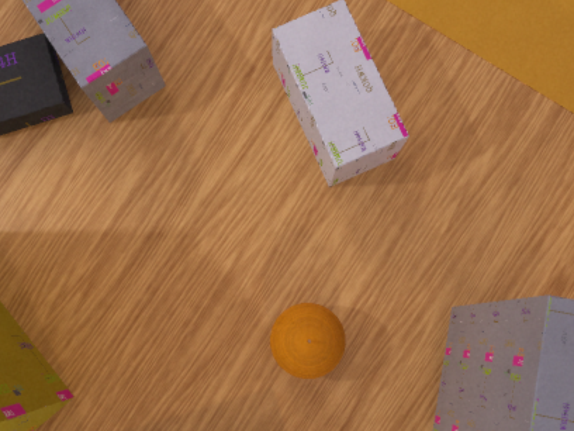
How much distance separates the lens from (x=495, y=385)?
44.8 centimetres

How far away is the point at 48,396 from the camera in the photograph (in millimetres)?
534

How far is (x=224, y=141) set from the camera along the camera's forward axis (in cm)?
62.7

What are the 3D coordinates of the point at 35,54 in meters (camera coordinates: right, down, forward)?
(-0.221, -0.141, 0.607)

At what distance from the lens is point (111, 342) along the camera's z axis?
0.597m

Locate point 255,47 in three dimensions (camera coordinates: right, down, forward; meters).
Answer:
(-0.030, -0.154, 0.642)

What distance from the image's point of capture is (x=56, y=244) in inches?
24.03

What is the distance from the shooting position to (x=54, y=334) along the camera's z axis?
1.960ft

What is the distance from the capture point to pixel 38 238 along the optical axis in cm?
61.1

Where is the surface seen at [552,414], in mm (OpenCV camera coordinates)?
(144, 109, 379)

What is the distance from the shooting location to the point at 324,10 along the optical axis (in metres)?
0.568

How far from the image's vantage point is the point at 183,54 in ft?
2.100
